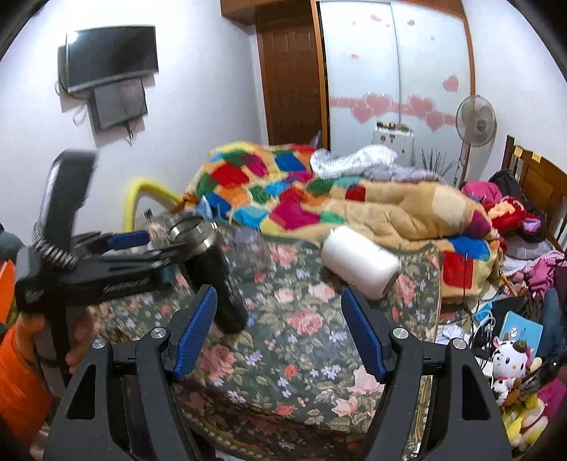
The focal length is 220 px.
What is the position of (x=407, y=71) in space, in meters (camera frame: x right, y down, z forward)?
(1.184, -1.474, 1.301)

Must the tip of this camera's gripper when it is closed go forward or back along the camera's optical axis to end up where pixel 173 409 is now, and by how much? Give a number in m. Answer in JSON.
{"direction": "back", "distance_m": 0.089}

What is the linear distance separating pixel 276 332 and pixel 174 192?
1.622m

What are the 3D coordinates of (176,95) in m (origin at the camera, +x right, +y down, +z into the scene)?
(-0.817, -1.134, 1.394)

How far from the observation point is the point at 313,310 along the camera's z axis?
1.171 feet

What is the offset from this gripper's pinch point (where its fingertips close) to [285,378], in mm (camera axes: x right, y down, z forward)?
(12, 171, 139)

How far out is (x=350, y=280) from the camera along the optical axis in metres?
0.355

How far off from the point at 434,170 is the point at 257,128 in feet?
7.396

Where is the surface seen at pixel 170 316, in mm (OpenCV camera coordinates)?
(-209, 161, 374)

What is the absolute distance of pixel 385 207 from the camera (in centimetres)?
65.3

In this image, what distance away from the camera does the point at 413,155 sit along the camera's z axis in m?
1.706

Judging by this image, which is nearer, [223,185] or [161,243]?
[161,243]

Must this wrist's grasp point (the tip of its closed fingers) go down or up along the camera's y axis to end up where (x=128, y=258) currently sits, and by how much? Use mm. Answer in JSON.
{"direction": "up", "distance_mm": 18}

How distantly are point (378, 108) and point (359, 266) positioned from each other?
6.502ft

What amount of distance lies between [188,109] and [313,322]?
6.283 ft

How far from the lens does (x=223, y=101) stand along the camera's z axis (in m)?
1.966

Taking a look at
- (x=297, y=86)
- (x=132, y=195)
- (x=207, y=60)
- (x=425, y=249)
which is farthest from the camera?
(x=297, y=86)

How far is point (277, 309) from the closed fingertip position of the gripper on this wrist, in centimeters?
25.7

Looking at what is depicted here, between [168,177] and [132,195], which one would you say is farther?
[168,177]

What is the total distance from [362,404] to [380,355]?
25.7 cm

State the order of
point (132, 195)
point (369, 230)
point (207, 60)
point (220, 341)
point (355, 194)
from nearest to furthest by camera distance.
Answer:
point (220, 341) → point (369, 230) → point (355, 194) → point (132, 195) → point (207, 60)

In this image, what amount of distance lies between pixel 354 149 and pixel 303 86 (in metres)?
1.118

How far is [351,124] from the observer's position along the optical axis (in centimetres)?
185.5

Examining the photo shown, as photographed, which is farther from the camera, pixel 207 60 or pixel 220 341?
pixel 207 60

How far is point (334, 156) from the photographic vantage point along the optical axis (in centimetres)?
108.9

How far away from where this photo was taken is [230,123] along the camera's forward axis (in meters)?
2.175

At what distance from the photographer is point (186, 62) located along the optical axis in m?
1.352
